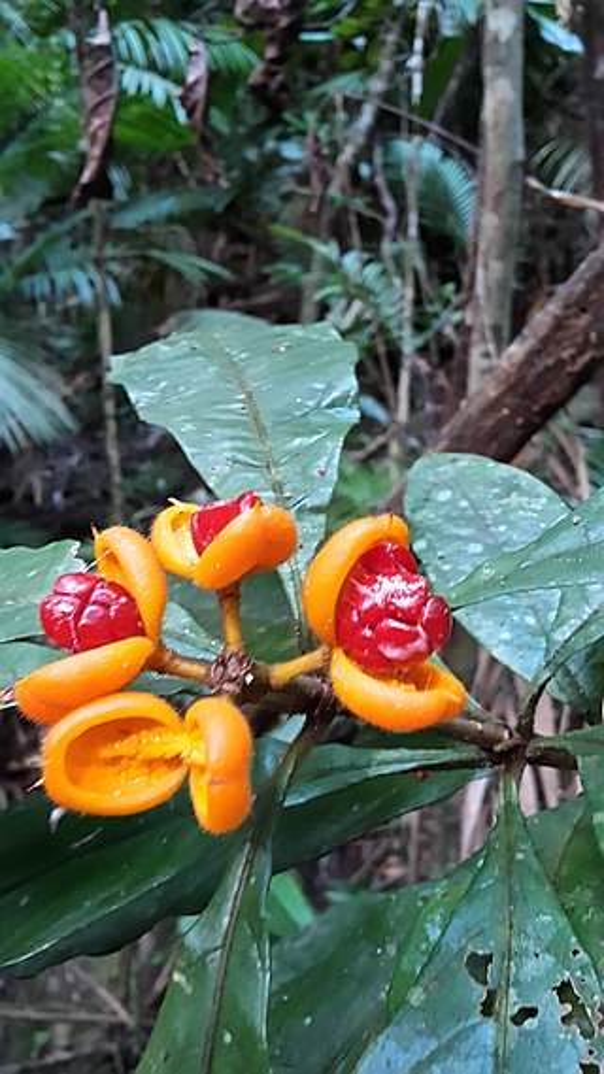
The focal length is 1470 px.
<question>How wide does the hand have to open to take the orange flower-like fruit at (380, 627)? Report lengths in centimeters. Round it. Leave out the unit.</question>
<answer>2</answer>
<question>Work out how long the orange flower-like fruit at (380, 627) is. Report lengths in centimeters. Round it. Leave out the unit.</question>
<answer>3</answer>
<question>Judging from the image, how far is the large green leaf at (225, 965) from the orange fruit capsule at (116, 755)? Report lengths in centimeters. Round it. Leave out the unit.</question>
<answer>4</answer>
